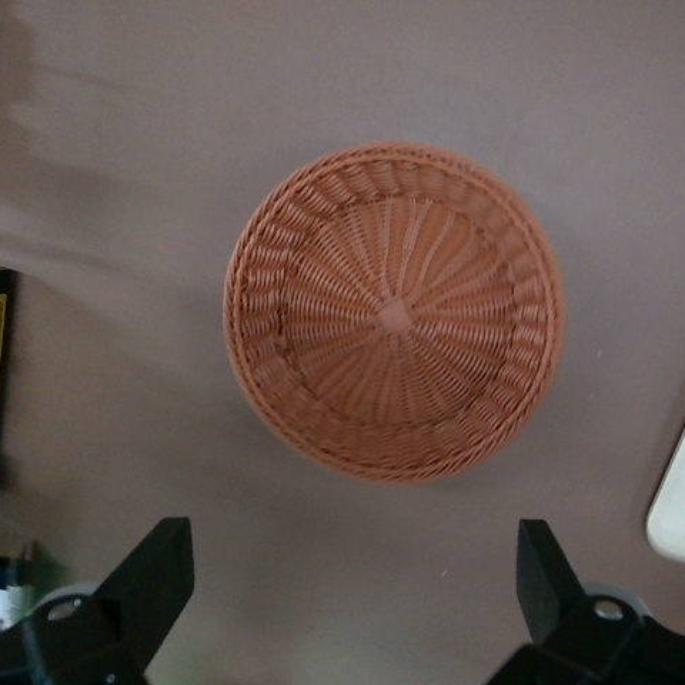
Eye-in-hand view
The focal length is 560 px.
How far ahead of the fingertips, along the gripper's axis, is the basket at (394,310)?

36.3 cm.

